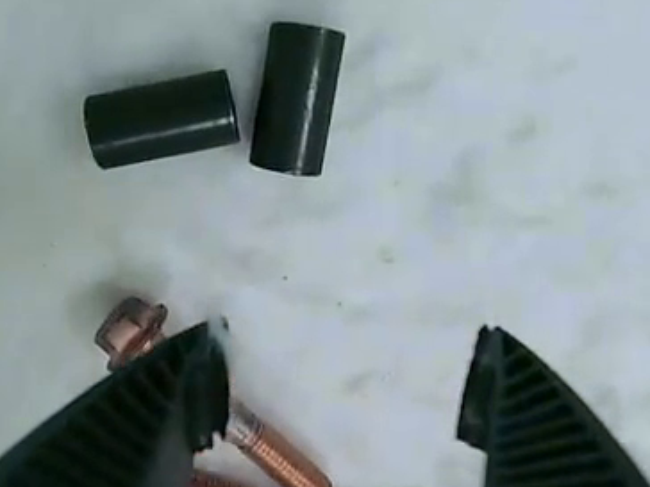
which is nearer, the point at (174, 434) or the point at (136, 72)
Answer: the point at (174, 434)
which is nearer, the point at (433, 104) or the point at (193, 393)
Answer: the point at (193, 393)
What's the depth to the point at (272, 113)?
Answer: 6.8 in
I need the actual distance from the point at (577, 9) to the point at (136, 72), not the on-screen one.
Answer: 4.0 in
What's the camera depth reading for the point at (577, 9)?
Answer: 7.3 in
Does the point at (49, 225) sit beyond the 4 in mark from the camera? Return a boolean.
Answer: true
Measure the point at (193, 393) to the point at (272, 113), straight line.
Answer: 2.9 in
